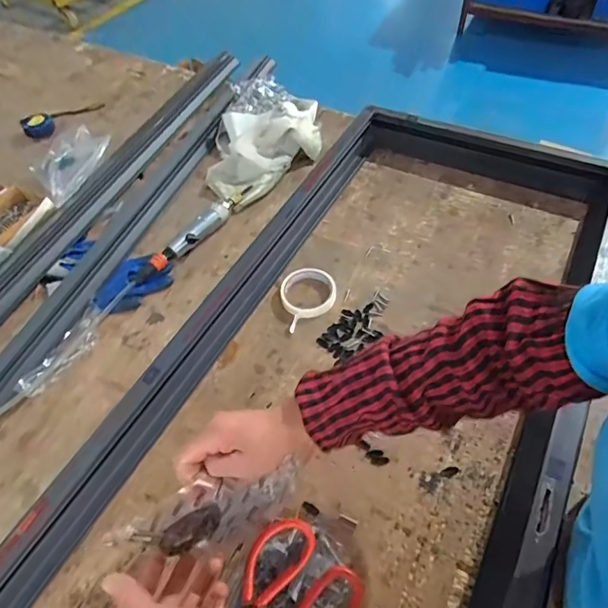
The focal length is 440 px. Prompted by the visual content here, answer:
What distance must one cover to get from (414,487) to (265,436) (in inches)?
9.70

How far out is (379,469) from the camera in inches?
22.68

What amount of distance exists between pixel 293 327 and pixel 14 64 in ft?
4.065

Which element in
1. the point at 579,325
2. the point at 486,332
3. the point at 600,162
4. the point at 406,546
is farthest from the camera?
the point at 600,162

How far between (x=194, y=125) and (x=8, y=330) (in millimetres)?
593

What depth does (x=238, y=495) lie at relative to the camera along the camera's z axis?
437 mm

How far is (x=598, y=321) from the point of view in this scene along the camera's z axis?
11.87 inches

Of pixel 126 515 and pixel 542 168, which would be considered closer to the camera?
pixel 126 515

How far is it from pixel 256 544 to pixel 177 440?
19.6 centimetres

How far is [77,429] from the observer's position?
2.078 ft

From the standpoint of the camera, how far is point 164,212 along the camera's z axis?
2.960ft

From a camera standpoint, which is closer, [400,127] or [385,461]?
[385,461]

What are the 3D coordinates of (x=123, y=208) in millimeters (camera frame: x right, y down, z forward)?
(-371, -195, 899)

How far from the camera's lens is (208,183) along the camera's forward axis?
2.965 ft

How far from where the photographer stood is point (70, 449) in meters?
0.615

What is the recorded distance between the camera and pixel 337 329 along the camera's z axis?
702 millimetres

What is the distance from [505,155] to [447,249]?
25.4 cm

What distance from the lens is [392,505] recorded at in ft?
1.802

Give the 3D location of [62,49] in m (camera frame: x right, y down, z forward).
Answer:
(-0.701, -0.737, 1.274)

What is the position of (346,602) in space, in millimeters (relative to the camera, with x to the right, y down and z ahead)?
(48, 331, 487)

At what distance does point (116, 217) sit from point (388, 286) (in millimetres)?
562

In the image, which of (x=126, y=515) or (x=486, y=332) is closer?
(x=486, y=332)

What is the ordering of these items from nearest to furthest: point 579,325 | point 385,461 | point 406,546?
point 579,325 < point 406,546 < point 385,461
